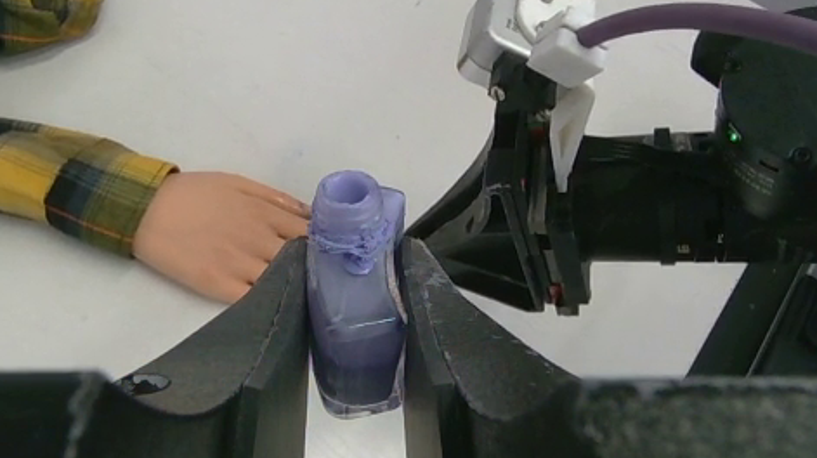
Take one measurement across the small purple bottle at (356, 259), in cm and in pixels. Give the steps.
True size ≈ 4.7 cm
Edges: (356, 172), (356, 417)
Size in pixels = 417 - 172 = 245 px
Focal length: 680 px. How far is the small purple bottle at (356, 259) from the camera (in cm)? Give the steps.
Distance from the camera = focal length * true size / size in pixels = 680 * 4.7 / 245 = 13.0 cm
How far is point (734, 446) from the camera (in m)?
0.032
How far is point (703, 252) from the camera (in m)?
0.279
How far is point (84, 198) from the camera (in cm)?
40.6
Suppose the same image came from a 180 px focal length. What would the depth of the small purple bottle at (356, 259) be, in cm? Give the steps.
Distance from the camera = focal length * true size / size in pixels = 180 * 4.7 / 245 = 3.5 cm
